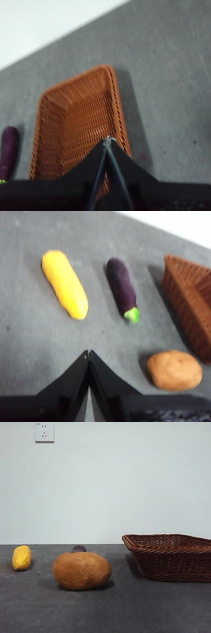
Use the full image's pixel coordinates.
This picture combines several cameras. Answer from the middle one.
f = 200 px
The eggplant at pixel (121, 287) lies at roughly 0.38 m from the camera.
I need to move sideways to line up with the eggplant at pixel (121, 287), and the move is 0.06 m right.
